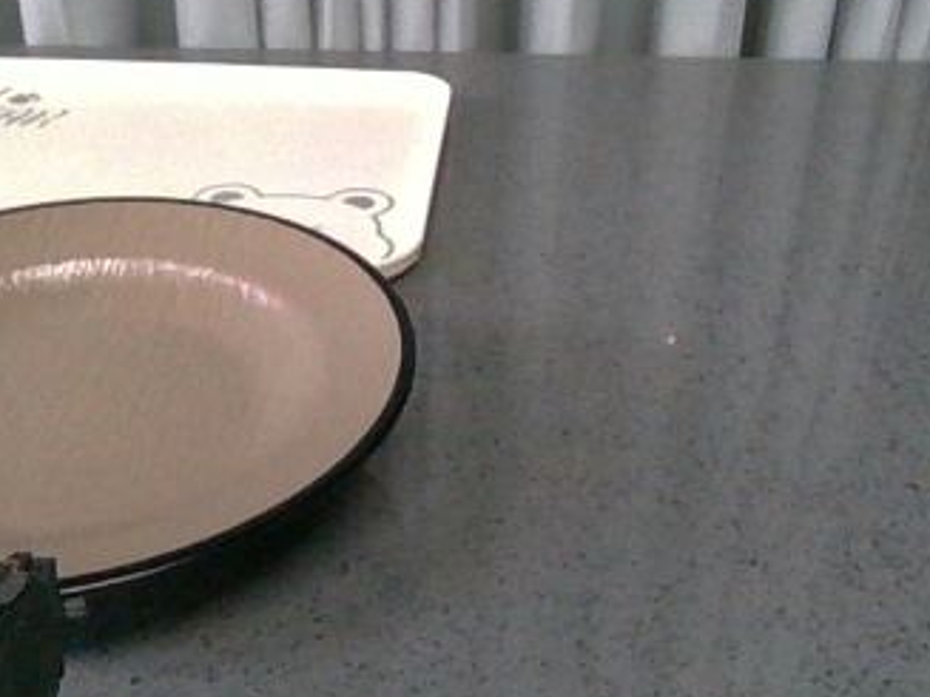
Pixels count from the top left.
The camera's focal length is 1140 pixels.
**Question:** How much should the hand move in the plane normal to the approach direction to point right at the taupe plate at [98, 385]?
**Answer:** Aligning the claw with the taupe plate at [98, 385] in the end effector's frame takes 115 mm to the left and 141 mm down.

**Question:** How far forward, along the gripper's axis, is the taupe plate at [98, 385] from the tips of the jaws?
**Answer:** The axial distance from the jaws to the taupe plate at [98, 385] is 253 mm.

